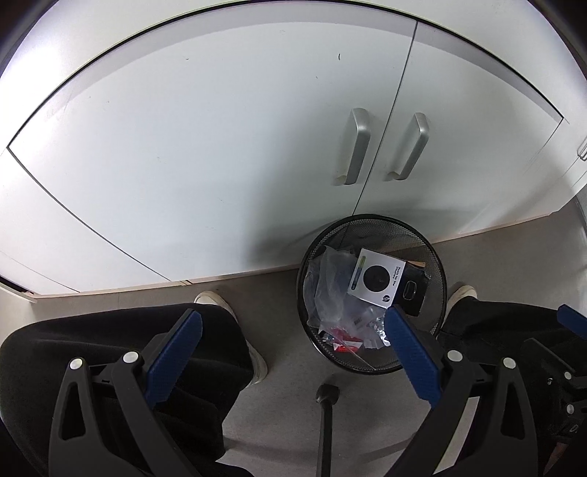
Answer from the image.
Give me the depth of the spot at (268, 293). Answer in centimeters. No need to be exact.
58cm.
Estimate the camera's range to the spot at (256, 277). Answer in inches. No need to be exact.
23in.
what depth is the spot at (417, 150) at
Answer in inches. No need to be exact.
8in.
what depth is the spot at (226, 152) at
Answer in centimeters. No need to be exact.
19cm.
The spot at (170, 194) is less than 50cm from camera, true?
Yes.
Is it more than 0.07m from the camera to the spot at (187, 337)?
Yes.
